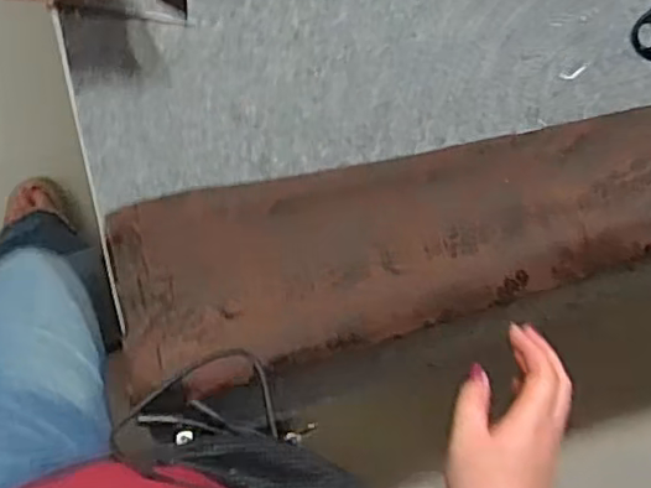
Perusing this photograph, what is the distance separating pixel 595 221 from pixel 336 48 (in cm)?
32.8

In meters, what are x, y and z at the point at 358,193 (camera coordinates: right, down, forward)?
(0.034, -0.057, 0.805)

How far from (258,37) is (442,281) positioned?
0.32 meters

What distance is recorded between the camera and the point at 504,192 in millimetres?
816

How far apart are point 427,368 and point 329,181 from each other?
0.27 metres

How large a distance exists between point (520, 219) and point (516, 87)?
152mm

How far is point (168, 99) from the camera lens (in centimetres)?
76.5

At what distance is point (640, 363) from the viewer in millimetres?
1999

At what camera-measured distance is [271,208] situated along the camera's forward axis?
79.1 centimetres

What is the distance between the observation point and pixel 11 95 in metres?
1.42

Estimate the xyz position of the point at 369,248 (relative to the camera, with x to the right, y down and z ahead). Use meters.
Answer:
(0.044, 0.000, 0.791)

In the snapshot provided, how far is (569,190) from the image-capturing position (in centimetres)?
81.8

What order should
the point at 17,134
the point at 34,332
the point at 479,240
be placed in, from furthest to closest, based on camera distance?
1. the point at 17,134
2. the point at 479,240
3. the point at 34,332

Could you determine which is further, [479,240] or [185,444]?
[479,240]

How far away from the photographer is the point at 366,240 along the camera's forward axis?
79.3cm

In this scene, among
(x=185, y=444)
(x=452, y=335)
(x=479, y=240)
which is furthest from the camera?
(x=452, y=335)

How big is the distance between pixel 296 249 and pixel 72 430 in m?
0.27

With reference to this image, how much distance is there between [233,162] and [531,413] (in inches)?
15.08

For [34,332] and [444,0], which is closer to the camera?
[34,332]

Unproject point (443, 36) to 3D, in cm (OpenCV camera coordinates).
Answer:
(13.2, -23.5, 81.7)

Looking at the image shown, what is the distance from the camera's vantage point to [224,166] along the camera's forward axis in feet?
2.57

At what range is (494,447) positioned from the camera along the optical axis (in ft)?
1.86
